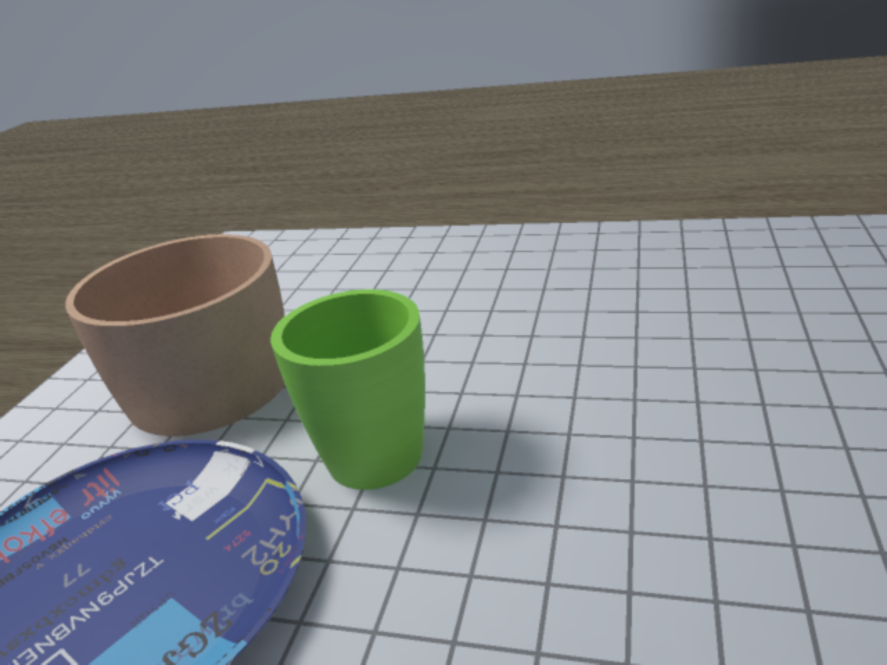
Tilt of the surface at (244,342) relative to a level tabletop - 86 degrees
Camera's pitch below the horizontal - 30 degrees
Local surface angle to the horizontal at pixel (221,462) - 34 degrees
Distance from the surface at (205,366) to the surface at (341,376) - 0.10 m
